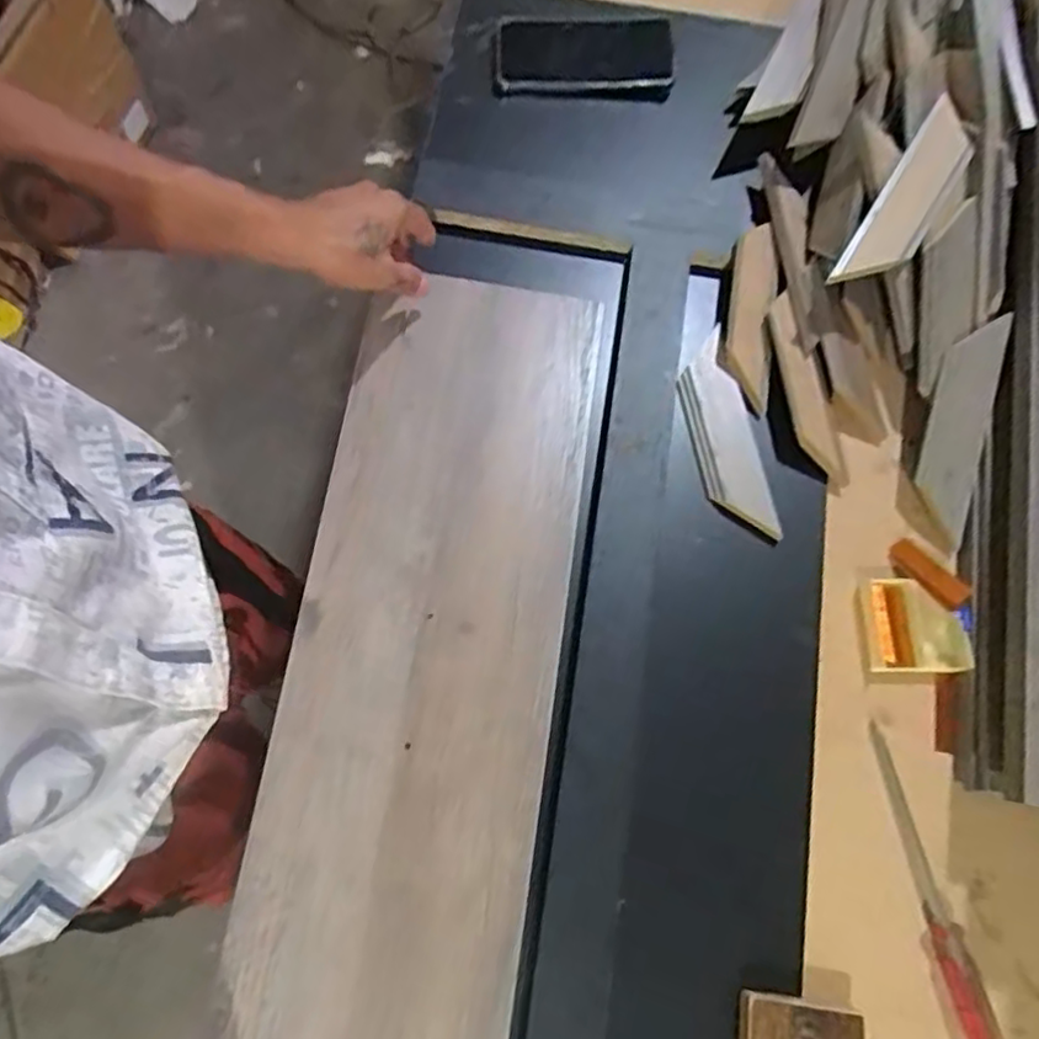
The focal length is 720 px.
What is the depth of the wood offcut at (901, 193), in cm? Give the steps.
Endpoints: (947, 93), (829, 284)
Real size ≈ 17.2 cm
Size in pixels = √((947 − 829)² + (284 − 93)²) = 225 px
Distance from the camera = focal length × real size ÷ size in pixels = 720 × 17.2 ÷ 225 = 55.0 cm
